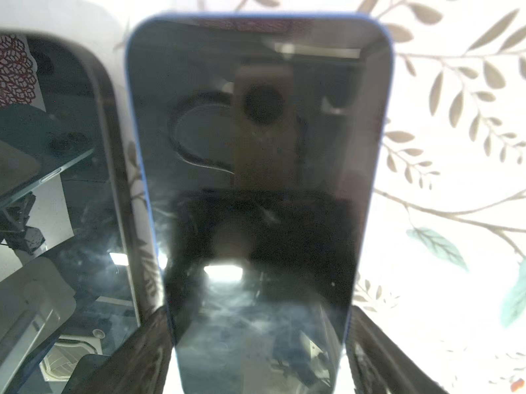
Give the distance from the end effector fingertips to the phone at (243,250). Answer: 3.7 cm
